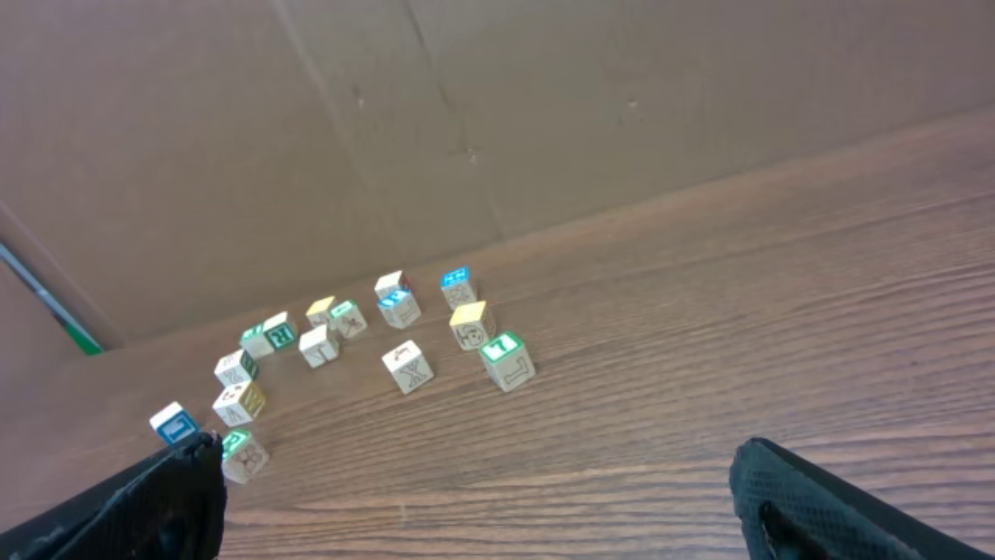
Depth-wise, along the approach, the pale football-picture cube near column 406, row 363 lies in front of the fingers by 0.290 meters.
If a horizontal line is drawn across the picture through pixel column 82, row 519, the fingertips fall above it.
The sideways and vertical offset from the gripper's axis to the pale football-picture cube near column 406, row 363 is 0.076 meters to the left and 0.174 meters down.
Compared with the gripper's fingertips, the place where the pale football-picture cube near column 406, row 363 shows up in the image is higher.
